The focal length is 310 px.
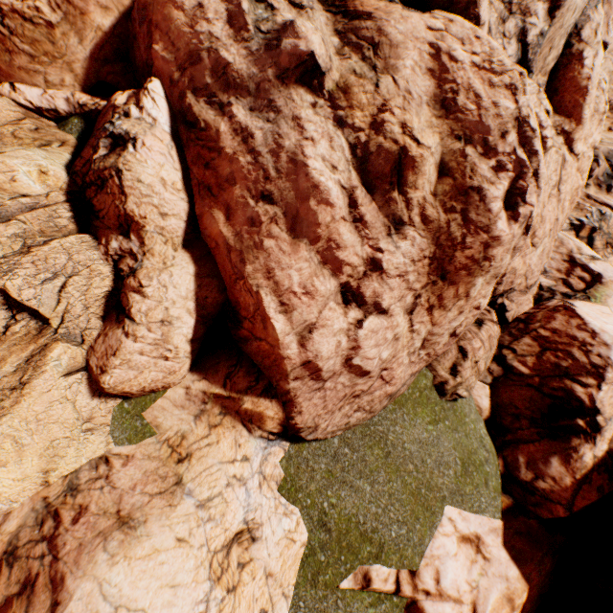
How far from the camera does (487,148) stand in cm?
506

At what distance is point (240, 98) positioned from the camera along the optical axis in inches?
204

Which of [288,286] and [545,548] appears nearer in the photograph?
[288,286]

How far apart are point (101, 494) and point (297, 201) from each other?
5.56 meters

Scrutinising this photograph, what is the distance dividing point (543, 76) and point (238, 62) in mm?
8160

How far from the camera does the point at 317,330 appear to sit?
5156 millimetres

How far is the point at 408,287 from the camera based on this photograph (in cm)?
540

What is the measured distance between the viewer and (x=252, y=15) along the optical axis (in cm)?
514

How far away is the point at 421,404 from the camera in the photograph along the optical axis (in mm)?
6934

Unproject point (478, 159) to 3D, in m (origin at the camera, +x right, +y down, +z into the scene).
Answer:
(2.84, -2.43, 5.07)

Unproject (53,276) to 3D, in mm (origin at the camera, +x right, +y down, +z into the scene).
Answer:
(-4265, -508, 5160)

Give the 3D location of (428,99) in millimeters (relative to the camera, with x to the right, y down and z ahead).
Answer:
(2079, -3531, 5219)

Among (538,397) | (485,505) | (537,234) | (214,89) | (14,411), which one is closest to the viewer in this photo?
(14,411)

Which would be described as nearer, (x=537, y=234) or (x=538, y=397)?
(x=538, y=397)

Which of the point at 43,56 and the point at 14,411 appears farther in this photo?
the point at 43,56

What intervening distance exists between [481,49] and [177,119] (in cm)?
538

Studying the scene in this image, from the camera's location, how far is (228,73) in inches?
203

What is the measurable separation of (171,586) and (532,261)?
1120cm

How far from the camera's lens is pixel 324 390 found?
5691mm

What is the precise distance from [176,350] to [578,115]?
12044 mm

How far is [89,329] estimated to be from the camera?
532 cm

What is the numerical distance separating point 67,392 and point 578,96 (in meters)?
13.8

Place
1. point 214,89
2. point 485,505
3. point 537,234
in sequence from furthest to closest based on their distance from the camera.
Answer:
1. point 537,234
2. point 485,505
3. point 214,89
